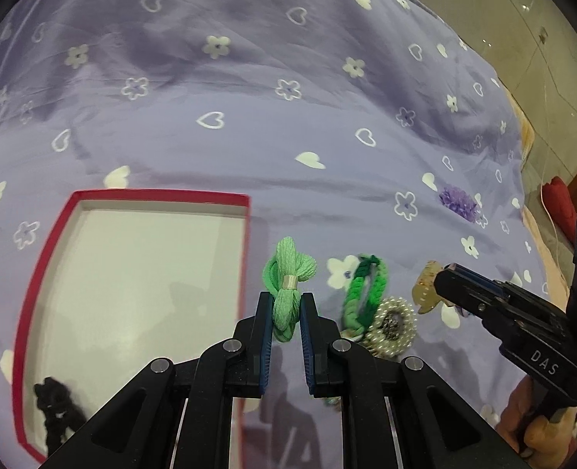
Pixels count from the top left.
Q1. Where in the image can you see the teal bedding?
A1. I can't tell, because I don't see any teal bedding.

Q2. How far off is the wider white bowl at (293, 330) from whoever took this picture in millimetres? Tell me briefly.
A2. I can't answer that: there isn't a wider white bowl in the photo.

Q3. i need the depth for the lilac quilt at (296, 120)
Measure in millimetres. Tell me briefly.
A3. I'd say 326 mm.

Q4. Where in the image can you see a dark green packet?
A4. There isn't a dark green packet in this view.

